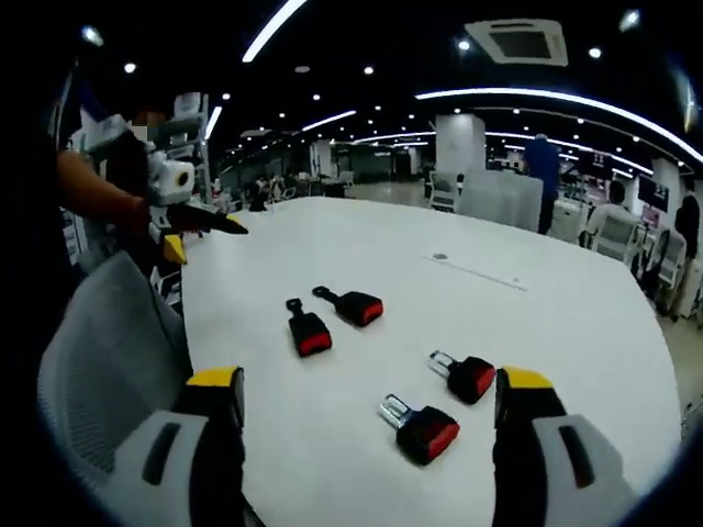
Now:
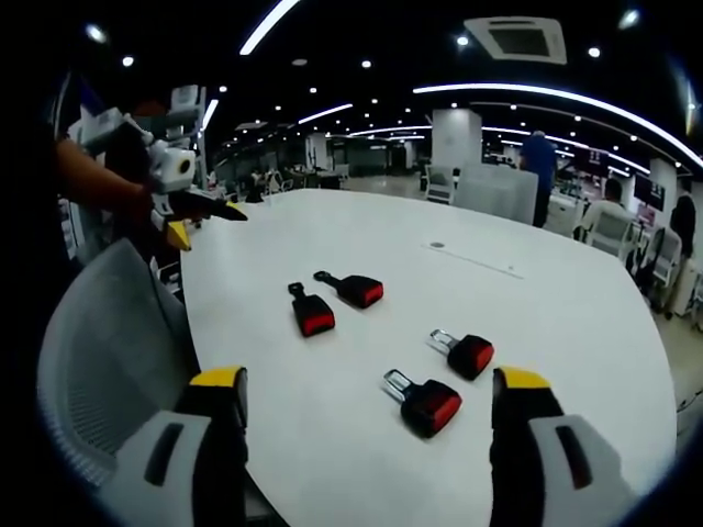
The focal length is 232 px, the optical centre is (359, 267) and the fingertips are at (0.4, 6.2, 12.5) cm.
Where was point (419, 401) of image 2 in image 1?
[415, 428]
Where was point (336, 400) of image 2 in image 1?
[332, 424]
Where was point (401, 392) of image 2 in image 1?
[397, 418]
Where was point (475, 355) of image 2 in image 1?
[475, 379]
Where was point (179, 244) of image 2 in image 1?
[175, 258]
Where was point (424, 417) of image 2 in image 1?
[419, 446]
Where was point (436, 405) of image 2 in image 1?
[432, 434]
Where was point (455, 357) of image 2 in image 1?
[455, 380]
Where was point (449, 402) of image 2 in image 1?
[446, 430]
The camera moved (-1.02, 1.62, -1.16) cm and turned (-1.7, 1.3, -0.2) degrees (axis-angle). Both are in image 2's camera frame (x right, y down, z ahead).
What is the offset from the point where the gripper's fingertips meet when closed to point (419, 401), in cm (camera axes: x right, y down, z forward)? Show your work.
Same point in image 1: (415, 428)
Lens distortion: too large to triangulate
Depth by eye ≈ 18.3 cm
Right of the camera ≈ 5.5 cm
Down from the camera ≈ 12.3 cm
Offset = (right, down, depth) - fingertips = (5.5, 12.3, 18.3) - (0.4, 6.2, 12.5) = (5.1, 6.1, 5.8) cm
Between the fingers? no
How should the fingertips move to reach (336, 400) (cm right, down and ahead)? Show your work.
Same point in image 1: (332, 424)
Lens distortion: too large to triangulate
Depth by eye ≈ 21.7 cm
Right of the camera ≈ -2.4 cm
Down from the camera ≈ 14.1 cm
Offset = (right, down, depth) - fingertips = (-2.4, 14.1, 21.7) - (0.4, 6.2, 12.5) = (-2.8, 7.9, 9.2) cm
Between the fingers? no
